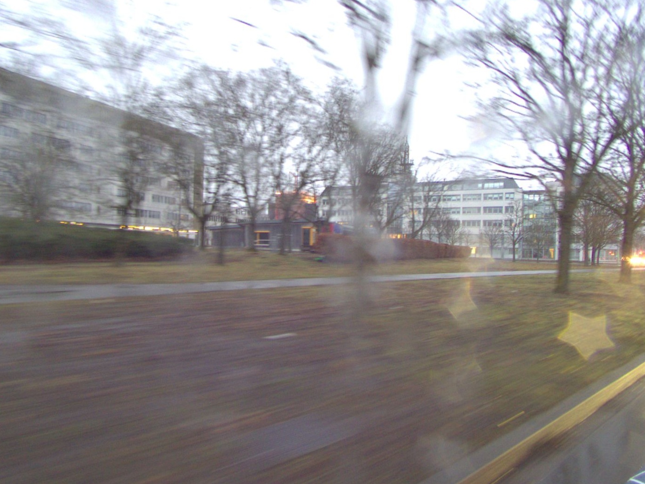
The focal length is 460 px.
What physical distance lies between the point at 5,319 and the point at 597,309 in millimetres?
12001

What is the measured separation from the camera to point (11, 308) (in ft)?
24.1

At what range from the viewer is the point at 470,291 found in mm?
14554

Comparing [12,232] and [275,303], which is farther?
[12,232]

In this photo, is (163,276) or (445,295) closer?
(445,295)

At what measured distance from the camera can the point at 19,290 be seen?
31.9 ft

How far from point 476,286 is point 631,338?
9147mm

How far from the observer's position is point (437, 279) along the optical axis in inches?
729

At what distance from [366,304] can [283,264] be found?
684 inches

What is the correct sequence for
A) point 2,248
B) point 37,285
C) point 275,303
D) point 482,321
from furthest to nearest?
point 2,248, point 37,285, point 275,303, point 482,321

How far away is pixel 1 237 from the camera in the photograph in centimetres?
2025

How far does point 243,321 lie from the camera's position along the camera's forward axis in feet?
24.3

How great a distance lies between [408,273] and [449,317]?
13.3 meters

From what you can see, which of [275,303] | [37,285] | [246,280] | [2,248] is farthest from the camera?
[2,248]

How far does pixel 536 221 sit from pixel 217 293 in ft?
243

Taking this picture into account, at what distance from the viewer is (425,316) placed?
888 centimetres

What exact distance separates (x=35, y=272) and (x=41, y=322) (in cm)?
969

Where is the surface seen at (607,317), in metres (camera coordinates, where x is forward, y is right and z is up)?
(9.84, 5.63, -1.45)

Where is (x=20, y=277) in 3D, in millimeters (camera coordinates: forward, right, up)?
(12950, -9008, -1009)

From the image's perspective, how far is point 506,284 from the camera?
18.1 m

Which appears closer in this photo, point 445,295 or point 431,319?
point 431,319

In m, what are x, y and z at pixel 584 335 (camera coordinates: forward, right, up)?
(7.92, 4.18, -1.44)

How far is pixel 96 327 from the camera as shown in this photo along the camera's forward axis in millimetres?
6503
